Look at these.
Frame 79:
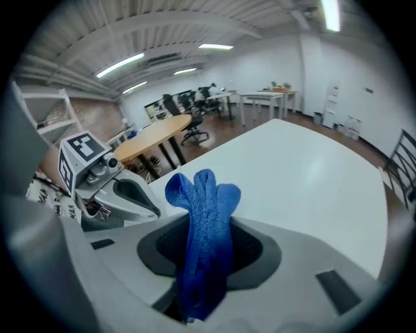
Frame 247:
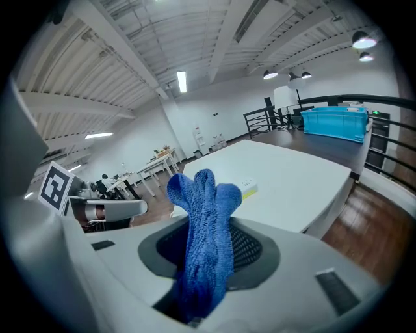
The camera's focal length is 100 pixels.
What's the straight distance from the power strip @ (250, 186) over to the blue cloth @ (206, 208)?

0.22 metres

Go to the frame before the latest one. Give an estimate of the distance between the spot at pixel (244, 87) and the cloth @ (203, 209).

4.62 metres

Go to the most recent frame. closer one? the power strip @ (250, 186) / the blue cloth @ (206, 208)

the blue cloth

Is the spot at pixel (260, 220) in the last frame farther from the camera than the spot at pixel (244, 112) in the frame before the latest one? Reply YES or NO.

NO

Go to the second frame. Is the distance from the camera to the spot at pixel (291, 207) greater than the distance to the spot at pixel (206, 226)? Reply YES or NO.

YES

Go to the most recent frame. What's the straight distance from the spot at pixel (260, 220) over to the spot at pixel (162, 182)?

3.26 metres

